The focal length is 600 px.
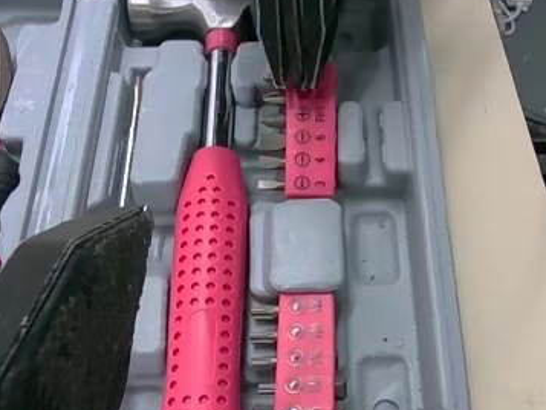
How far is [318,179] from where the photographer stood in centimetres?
19.3

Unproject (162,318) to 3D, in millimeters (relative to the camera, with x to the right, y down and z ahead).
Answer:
(-33, 34, 181)

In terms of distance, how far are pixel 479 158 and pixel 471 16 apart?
0.080 meters

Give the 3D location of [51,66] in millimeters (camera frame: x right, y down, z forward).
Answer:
(-77, -48, 222)

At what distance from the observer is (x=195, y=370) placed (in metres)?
0.163

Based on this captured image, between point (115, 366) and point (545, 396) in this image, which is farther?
point (545, 396)

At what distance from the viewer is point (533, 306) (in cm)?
18.4

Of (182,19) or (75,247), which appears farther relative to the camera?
(182,19)

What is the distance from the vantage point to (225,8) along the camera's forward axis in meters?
0.231

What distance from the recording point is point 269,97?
215 millimetres

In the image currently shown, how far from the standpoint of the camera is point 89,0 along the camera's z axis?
238mm

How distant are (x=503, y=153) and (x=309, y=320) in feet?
0.344

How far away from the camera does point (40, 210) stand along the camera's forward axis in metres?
0.193

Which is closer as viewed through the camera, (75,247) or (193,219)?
(75,247)

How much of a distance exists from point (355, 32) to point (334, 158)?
6.8 centimetres

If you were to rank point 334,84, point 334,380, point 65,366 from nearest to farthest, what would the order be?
point 65,366
point 334,380
point 334,84

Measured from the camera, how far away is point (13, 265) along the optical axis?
0.236ft

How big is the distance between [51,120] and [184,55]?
51 millimetres

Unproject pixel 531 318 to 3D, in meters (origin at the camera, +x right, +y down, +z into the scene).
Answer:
(0.082, 0.036, 0.181)

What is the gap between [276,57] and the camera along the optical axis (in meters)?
0.193

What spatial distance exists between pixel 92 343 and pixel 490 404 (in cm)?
13.3

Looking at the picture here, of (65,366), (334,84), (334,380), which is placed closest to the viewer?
(65,366)
